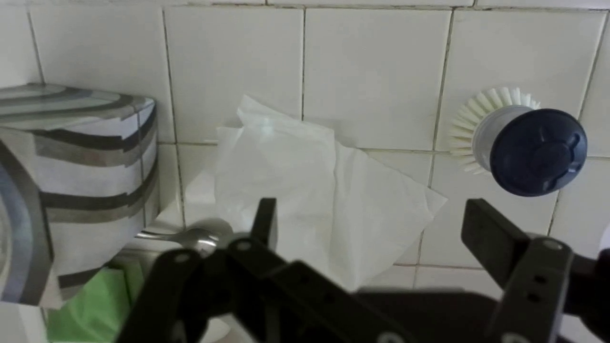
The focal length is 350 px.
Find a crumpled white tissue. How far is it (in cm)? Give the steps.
Position in the image: (295, 172)
Edges: (218, 145), (408, 248)
Span in pixels = √((408 - 218)² + (248 - 145)²) = 216 px
Real span ≈ 19.8 cm
Depth = focal length × real span / span in pixels = 350 × 19.8 / 216 = 32.1 cm
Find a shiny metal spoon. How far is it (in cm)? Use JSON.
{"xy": [202, 238], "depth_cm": 32.5}
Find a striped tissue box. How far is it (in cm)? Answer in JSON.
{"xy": [91, 190], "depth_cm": 22.5}
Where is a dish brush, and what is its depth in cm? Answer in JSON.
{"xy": [538, 152], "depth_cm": 21.4}
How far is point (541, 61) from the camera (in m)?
0.268
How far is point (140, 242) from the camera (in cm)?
34.1
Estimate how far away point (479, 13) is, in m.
0.259
